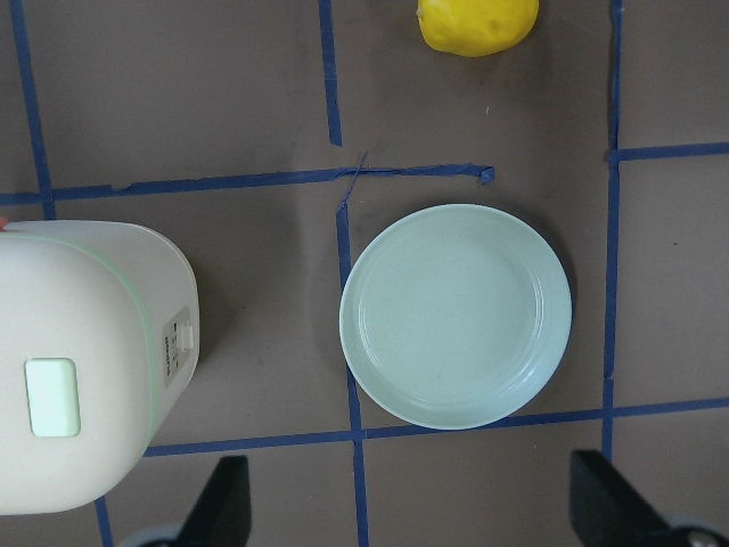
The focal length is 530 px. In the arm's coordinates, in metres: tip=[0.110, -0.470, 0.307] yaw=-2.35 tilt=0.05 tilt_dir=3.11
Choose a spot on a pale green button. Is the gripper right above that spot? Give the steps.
Pale green button: at (49, 376)
Where the gripper would land: (370, 297)
Gap right in the image ≈ -0.178 m
Gap up in the image ≈ -0.010 m
Image right, in the arm's axes = (cos(yaw), sin(yaw)) = (cos(-2.35), sin(-2.35)) = (-0.703, -0.711)
Image up, in the arm's axes = (-sin(yaw), cos(yaw)) = (0.711, -0.703)
Move = gap right × image right + gap up × image up = -0.178 × (-0.703, -0.711) + (-0.010) × (0.711, -0.703) = (0.118, 0.134) m
Goal = tip + move = (0.110, -0.470) + (0.118, 0.134) = (0.228, -0.336) m
Length of the move = √(0.118² + 0.134²) = 0.179 m
Lined up (within 0.02 m)? 0.179 ≥ 0.02, so no
